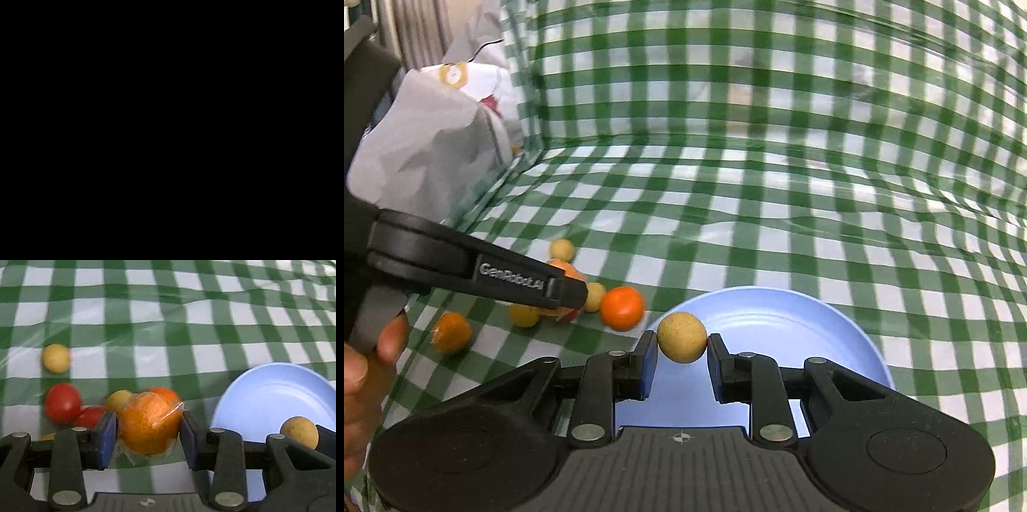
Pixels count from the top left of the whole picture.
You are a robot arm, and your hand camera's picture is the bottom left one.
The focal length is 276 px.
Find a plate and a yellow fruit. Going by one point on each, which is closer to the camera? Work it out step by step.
Plate: pixel (269, 396), depth: about 25.7 cm
Yellow fruit: pixel (55, 357), depth: about 22.5 cm
Compare the depths: 22.5 < 25.7
Closer to the camera: yellow fruit
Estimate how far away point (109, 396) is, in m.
0.23
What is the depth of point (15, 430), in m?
0.20
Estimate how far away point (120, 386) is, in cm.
24.8
